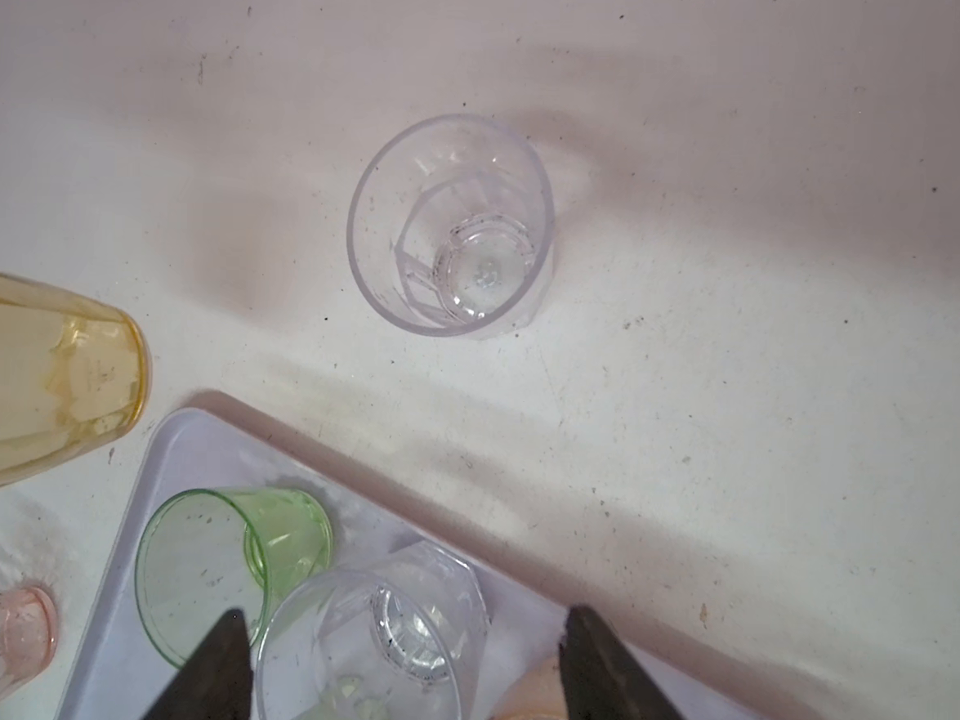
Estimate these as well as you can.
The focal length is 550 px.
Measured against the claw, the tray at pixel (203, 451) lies left.
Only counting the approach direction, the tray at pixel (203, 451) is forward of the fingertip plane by 21.4 cm.
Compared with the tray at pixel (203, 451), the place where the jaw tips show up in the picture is lower.
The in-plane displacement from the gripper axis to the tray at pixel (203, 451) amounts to 12.9 cm to the left and 13.3 cm down.
